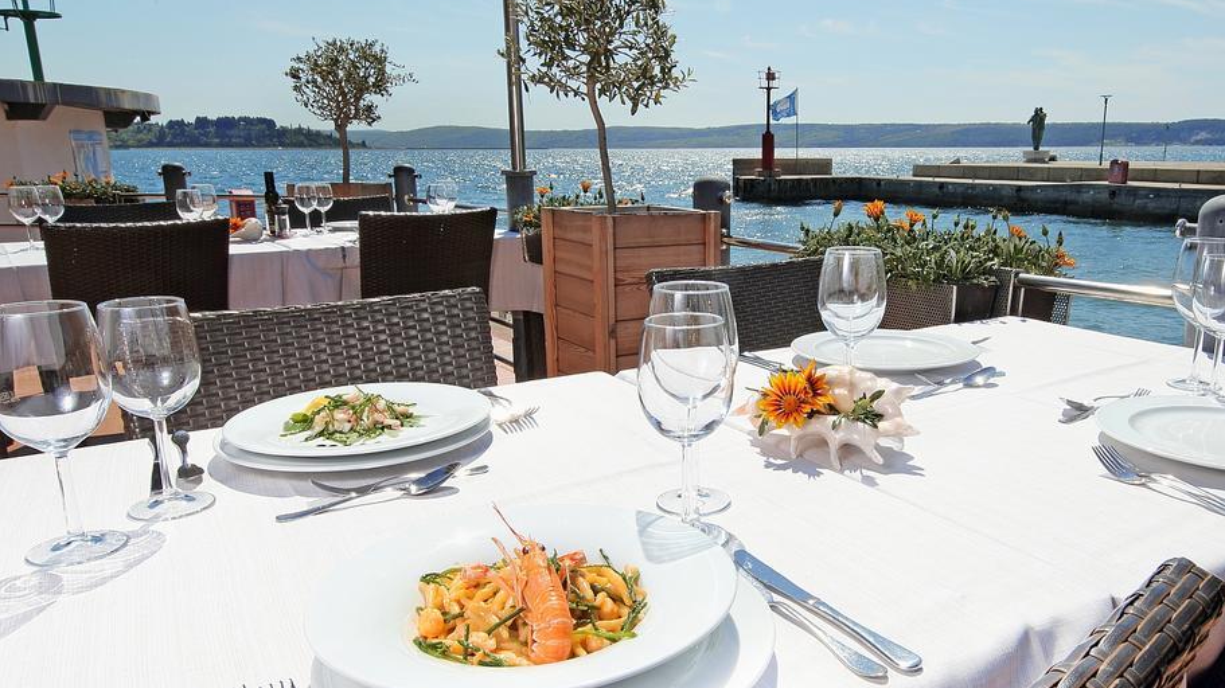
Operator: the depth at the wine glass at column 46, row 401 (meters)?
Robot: About 0.800 m.
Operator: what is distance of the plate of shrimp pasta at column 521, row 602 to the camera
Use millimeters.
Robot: About 656 mm.
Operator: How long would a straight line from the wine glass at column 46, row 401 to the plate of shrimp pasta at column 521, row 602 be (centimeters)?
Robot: About 45.0 cm.
